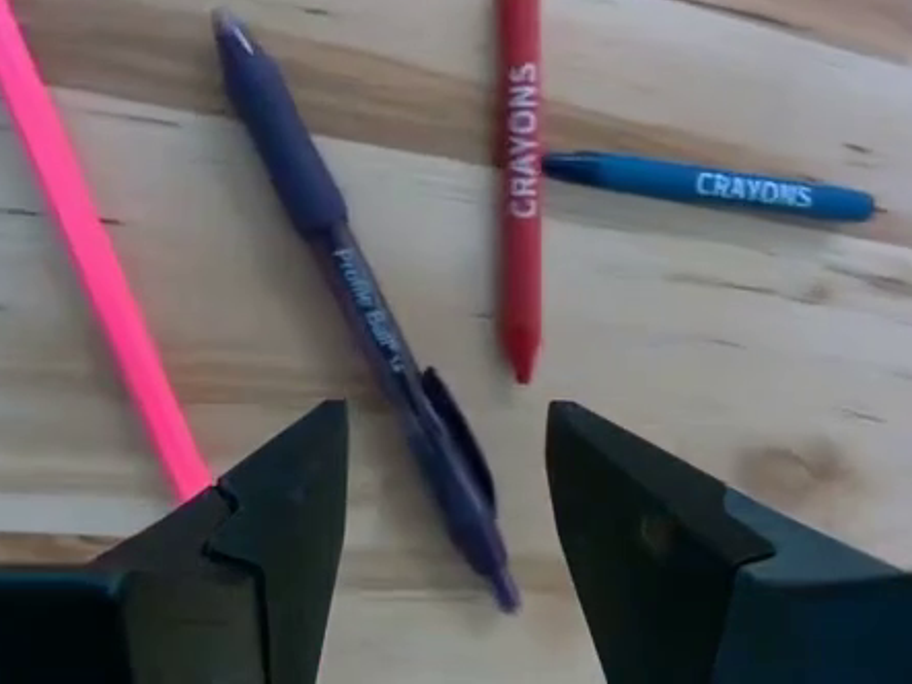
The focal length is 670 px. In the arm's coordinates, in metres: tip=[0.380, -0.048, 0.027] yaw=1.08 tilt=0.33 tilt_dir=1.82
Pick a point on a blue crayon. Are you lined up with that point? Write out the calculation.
Blue crayon: pixel (713, 188)
Going straight down, the gripper lands at: (402, 386)
Offset right in the image ≈ 0.074 m
Offset up in the image ≈ 0.043 m
Image right, in the arm's axes = (cos(yaw), sin(yaw)) = (cos(1.08), sin(1.08)) = (0.471, 0.882)
Image up, in the arm's axes = (-sin(yaw), cos(yaw)) = (-0.882, 0.471)
Move = offset right × image right + offset up × image up = 0.074 × (0.471, 0.882) + 0.043 × (-0.882, 0.471) = (-0.003, 0.086) m
New position = tip + move = (0.380, -0.048) + (-0.003, 0.086) = (0.377, 0.038) m
Length of the move = √((-0.003)² + 0.086²) = 0.086 m
Lined up (within 0.02 m)? 0.086 ≥ 0.02, so no
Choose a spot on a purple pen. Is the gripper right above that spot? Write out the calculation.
Purple pen: pixel (351, 295)
Going straight down, the gripper lands at: (402, 386)
Offset right in the image ≈ -0.011 m
Offset up in the image ≈ 0.020 m
Image right, in the arm's axes = (cos(yaw), sin(yaw)) = (cos(1.08), sin(1.08)) = (0.471, 0.882)
Image up, in the arm's axes = (-sin(yaw), cos(yaw)) = (-0.882, 0.471)
Move = offset right × image right + offset up × image up = -0.011 × (0.471, 0.882) + 0.020 × (-0.882, 0.471) = (-0.023, 0.000) m
New position = tip + move = (0.380, -0.048) + (-0.023, 0.000) = (0.357, -0.048) m
Length of the move = √((-0.023)² + 0.000²) = 0.023 m
Lined up (within 0.02 m)? 0.023 ≥ 0.02, so no
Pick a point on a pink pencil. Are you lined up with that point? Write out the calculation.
Pink pencil: pixel (64, 211)
Going straight down, the gripper lands at: (402, 386)
Offset right in the image ≈ -0.065 m
Offset up in the image ≈ 0.038 m
Image right, in the arm's axes = (cos(yaw), sin(yaw)) = (cos(1.08), sin(1.08)) = (0.471, 0.882)
Image up, in the arm's axes = (-sin(yaw), cos(yaw)) = (-0.882, 0.471)
Move = offset right × image right + offset up × image up = -0.065 × (0.471, 0.882) + 0.038 × (-0.882, 0.471) = (-0.064, -0.039) m
New position = tip + move = (0.380, -0.048) + (-0.064, -0.039) = (0.316, -0.087) m
Length of the move = √((-0.064)² + (-0.039)²) = 0.075 m
Lined up (within 0.02 m)? 0.075 ≥ 0.02, so no
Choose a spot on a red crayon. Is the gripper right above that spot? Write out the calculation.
Red crayon: pixel (519, 169)
Going straight down, the gripper lands at: (402, 386)
Offset right in the image ≈ 0.027 m
Offset up in the image ≈ 0.046 m
Image right, in the arm's axes = (cos(yaw), sin(yaw)) = (cos(1.08), sin(1.08)) = (0.471, 0.882)
Image up, in the arm's axes = (-sin(yaw), cos(yaw)) = (-0.882, 0.471)
Move = offset right × image right + offset up × image up = 0.027 × (0.471, 0.882) + 0.046 × (-0.882, 0.471) = (-0.028, 0.045) m
New position = tip + move = (0.380, -0.048) + (-0.028, 0.045) = (0.352, -0.003) m
Length of the move = √((-0.028)² + 0.045²) = 0.053 m
Lined up (within 0.02 m)? 0.053 ≥ 0.02, so no
